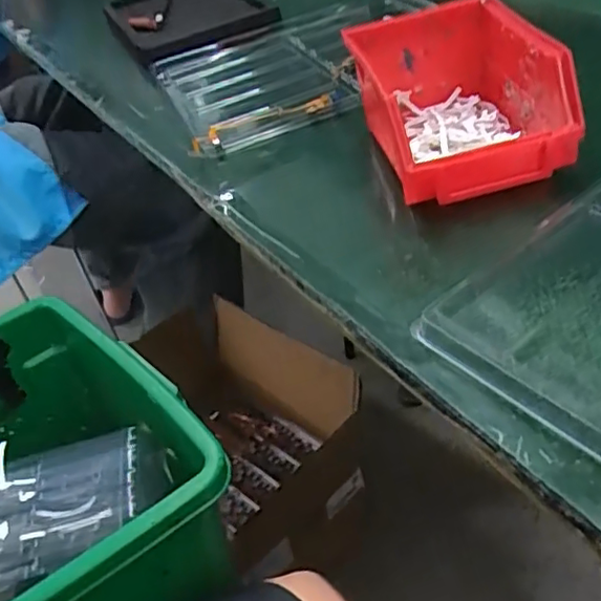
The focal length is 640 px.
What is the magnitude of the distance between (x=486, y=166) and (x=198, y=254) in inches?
30.99

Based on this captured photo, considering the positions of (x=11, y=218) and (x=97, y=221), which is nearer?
(x=11, y=218)

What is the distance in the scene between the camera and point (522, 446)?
0.843ft

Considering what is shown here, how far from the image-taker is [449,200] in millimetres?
378

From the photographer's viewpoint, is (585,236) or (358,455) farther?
(358,455)

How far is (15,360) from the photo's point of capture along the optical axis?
0.642 meters

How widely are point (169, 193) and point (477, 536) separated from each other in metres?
0.717

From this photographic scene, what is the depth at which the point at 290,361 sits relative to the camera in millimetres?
939

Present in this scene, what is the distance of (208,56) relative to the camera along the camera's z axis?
69.3cm

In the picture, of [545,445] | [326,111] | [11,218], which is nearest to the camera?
[545,445]

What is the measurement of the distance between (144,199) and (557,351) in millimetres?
841

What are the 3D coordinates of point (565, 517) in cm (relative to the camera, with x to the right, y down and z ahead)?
(9.8, 8.0, 23.9)

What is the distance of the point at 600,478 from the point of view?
0.792ft

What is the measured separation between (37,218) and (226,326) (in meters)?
0.319

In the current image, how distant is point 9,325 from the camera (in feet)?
2.043

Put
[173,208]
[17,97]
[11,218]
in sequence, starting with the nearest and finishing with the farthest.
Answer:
[11,218]
[173,208]
[17,97]

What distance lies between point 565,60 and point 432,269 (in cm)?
14.6

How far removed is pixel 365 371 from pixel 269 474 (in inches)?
14.46

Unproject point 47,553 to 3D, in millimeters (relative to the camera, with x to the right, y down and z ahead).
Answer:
(-182, 182, 473)

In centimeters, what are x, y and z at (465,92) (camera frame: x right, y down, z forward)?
(12.4, -15.6, 47.9)

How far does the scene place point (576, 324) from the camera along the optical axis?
299 mm

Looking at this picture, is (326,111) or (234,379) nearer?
(326,111)

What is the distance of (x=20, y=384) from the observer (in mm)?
660
